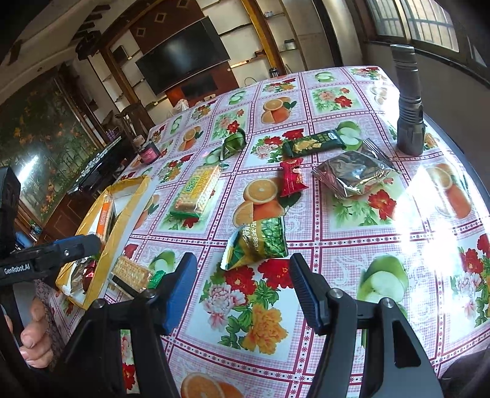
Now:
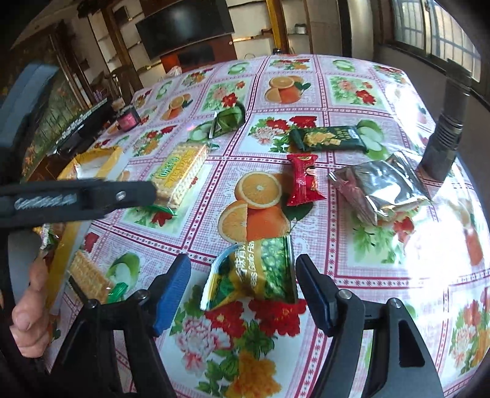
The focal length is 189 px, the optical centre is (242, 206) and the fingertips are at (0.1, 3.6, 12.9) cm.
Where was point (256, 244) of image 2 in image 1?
[258, 222]
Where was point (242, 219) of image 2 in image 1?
[249, 212]
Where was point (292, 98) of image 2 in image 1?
[282, 117]
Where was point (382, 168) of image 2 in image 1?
[352, 155]
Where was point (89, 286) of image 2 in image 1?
[132, 278]
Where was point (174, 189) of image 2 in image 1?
[198, 199]
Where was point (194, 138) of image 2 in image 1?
[209, 162]
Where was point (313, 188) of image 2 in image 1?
[298, 181]
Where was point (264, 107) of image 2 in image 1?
[261, 129]
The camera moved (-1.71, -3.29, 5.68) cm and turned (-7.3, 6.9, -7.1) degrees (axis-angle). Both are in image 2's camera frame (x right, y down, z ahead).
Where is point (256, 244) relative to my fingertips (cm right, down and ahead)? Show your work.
Match in image 1: (258, 222)
Lens distortion: small
With the camera's turn undone = (258, 222) rotated by (7.3, -6.9, 7.1) degrees = (235, 198)
Disparity in y = 198 - 244 = -46 px
Pixels from centre = 198 - 206 = -8 px
Depth = (focal length * move down - pixels from centre * move ahead) / disparity = (189 * (-3.29) - (-8) * 5.68) / (-46) = (-621.81 - (-45.44)) / (-46) = -576.37 / (-46) = 12.5 cm
Right of the camera = (x - centre x) * depth / focal length = (256 - 242) * 12.5 / 189 = 0.9 cm
Down from the camera = (y - centre y) * depth / focal length = (244 - 206) * 12.5 / 189 = 2.5 cm
From the fingertips = (right, down, depth) - fingertips = (0.9, 2.5, 12.5) - (0.1, 3.6, 12.9) = (0.8, -1.1, -0.4) cm
Between the fingers? maybe
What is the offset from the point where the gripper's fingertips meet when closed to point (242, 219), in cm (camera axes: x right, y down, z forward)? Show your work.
Match in image 1: (249, 212)
Lens distortion: small
With the camera's turn undone = (249, 212) rotated by (7.3, -6.9, 7.1) degrees = (227, 187)
Disparity in y = 187 - 219 = -32 px
Pixels from centre = 187 - 206 = -19 px
Depth = (focal length * move down - pixels from centre * move ahead) / disparity = (189 * (-3.29) - (-19) * 5.68) / (-32) = (-621.81 - (-107.92)) / (-32) = -513.89 / (-32) = 16.1 cm
Right of the camera = (x - centre x) * depth / focal length = (242 - 242) * 16.1 / 189 = 0.0 cm
Down from the camera = (y - centre y) * depth / focal length = (219 - 206) * 16.1 / 189 = 1.1 cm
From the fingertips = (right, down, depth) - fingertips = (0.0, 1.1, 16.1) - (0.1, 3.6, 12.9) = (-0.1, -2.5, 3.2) cm
Between the fingers? no
